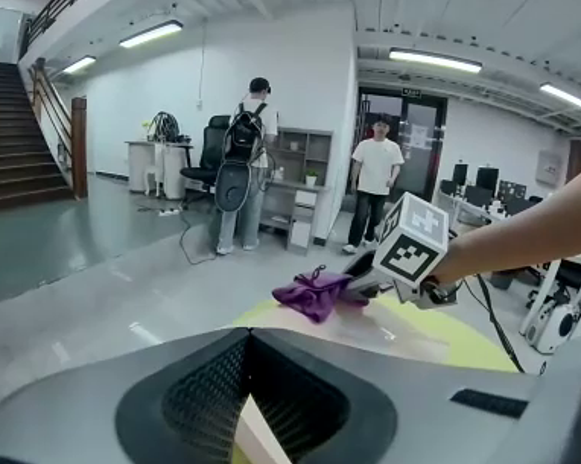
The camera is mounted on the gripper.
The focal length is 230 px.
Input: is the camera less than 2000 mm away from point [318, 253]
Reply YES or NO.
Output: NO
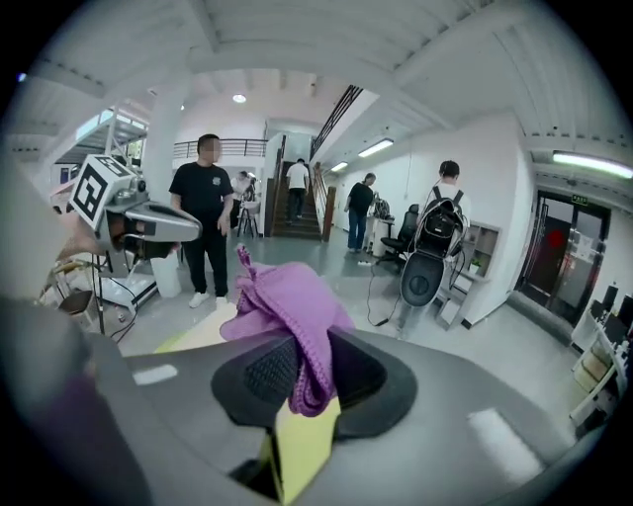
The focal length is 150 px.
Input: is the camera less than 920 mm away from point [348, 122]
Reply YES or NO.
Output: NO
